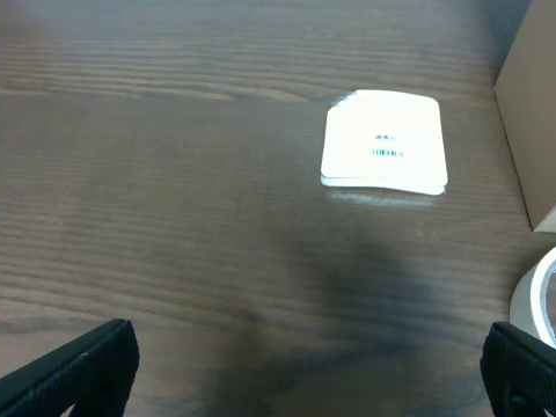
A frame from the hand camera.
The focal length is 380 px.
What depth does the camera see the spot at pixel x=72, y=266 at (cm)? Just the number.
22.8
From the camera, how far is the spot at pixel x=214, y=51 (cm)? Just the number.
33.9
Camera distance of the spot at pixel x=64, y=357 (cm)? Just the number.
7.6
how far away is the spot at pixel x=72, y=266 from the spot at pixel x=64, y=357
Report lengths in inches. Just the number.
6.8
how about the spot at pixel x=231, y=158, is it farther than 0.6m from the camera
No
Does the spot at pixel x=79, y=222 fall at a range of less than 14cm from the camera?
No
